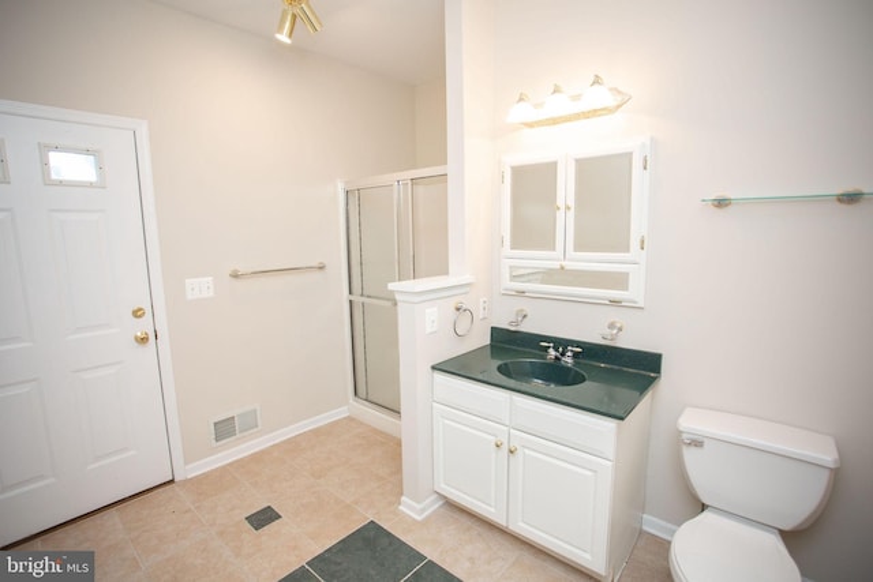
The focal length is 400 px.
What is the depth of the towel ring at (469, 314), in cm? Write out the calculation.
Endpoints: (464, 303), (461, 338)
Physical size: about 19.2 cm
Size in the image = sqrt((464 - 461)^2 + (338 - 303)^2) = 35 px
Distance from the camera = focal length * physical size / size in the image = 400 * 19.2 / 35 = 219.4 cm
